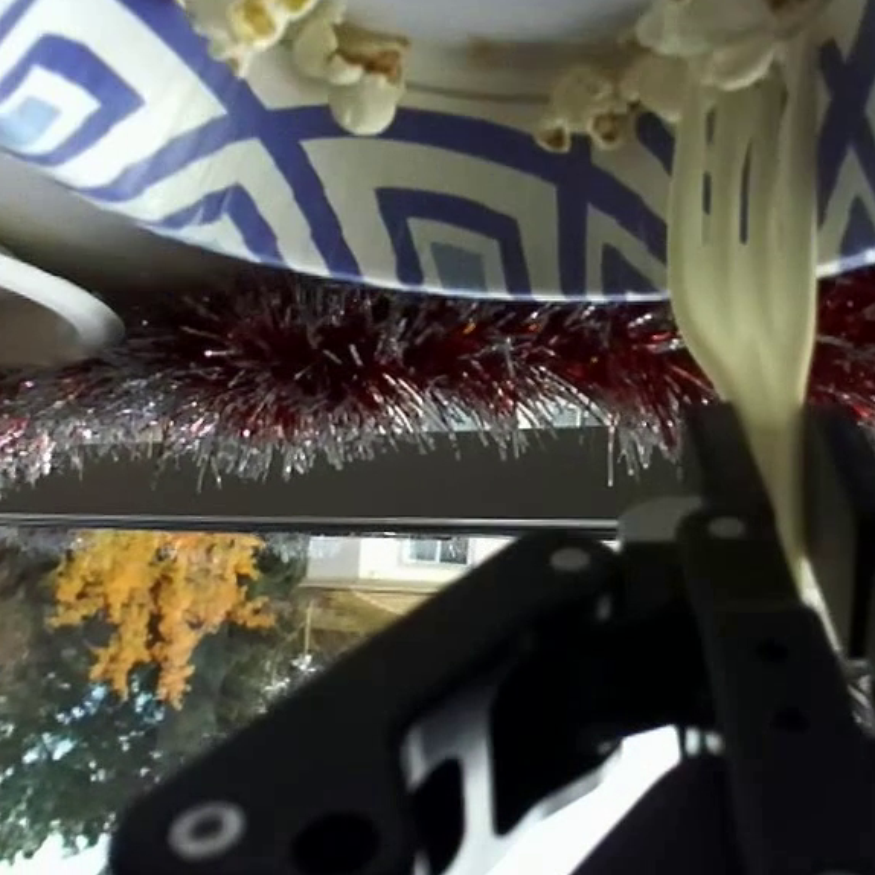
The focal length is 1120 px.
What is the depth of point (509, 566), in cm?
11.7
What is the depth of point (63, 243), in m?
0.33
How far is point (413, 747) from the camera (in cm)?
9.3
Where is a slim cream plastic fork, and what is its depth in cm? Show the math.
Location: (740, 235)
Edge pixels: (680, 330), (814, 328)
Size in pixels = sqrt((814 - 680)^2 + (330 - 328)^2) = 134 px
Real size ≈ 2.0 cm
Depth = focal length * real size / size in pixels = 1120 * 2.0 / 134 = 16.7 cm
